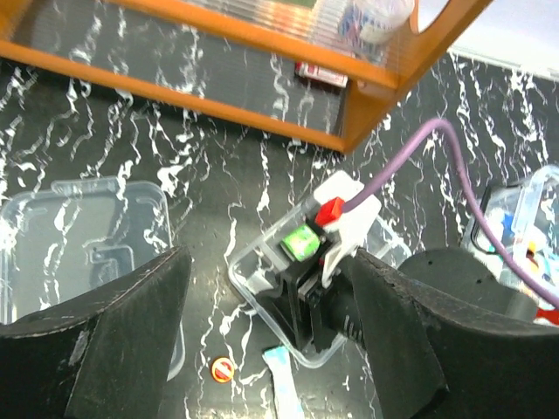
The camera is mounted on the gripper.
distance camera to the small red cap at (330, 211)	234 mm.
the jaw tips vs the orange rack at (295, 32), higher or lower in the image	Lower.
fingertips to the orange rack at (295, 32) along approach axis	290 mm.
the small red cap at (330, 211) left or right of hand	Right.
